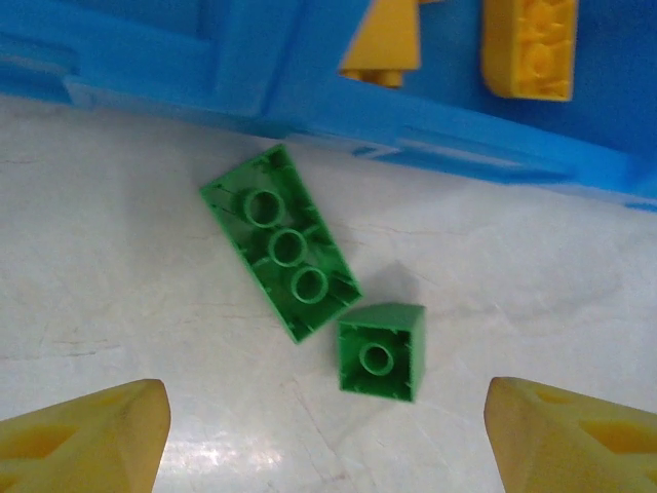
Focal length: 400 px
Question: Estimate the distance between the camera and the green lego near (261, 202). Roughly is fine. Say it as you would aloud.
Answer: Fourteen centimetres

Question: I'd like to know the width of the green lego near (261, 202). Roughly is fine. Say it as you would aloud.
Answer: Three centimetres

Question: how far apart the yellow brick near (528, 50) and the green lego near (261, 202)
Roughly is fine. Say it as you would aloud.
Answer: Thirteen centimetres

